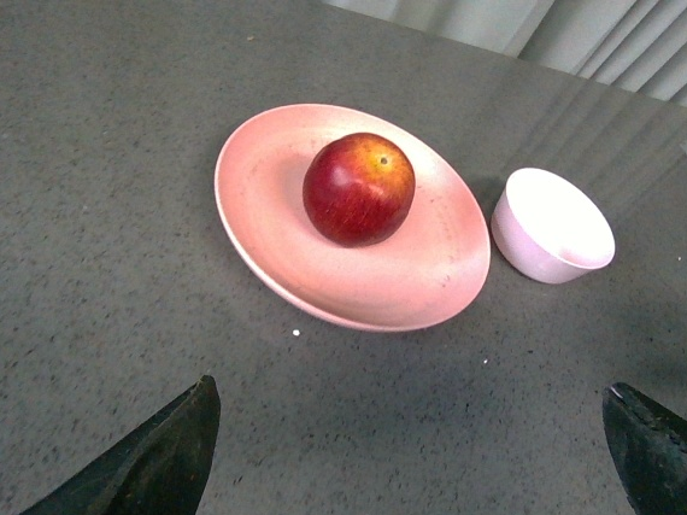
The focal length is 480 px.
Question: Based on the image, is the apple less than 5 centimeters across? Format: JSON
Answer: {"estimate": false}

Question: The bowl at <551, 232> is fixed. To meet it, should the apple go farther from the camera or closer to the camera? Reply with one of those two words. Format: JSON
Answer: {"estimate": "farther"}

Question: which way does the bowl at <551, 232> need to move to get to the apple? left or right? Format: JSON
Answer: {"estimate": "left"}

Question: To drag the plate at <406, 282> across to the apple, does it go up or down in the image? Format: JSON
Answer: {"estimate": "up"}

Question: Across the image, toward the plate at <406, 282>, which way does the bowl at <551, 232> need to go? Left or right? Format: JSON
Answer: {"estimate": "left"}

